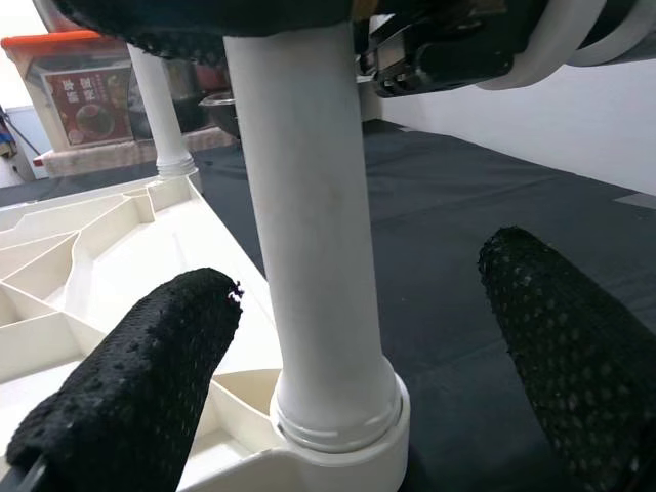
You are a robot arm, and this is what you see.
Tell me by how much pixel x=210, y=109 is farther from the camera than pixel x=161, y=142.
Answer: around 320 mm
How far away does pixel x=408, y=243 sit from the point where this was shot?
Answer: around 346 mm
depth check: pixel x=463, y=231 beyond pixel x=55, y=316? Return a boolean.
Answer: true
distance camera pixel x=592, y=245
Answer: around 312 mm
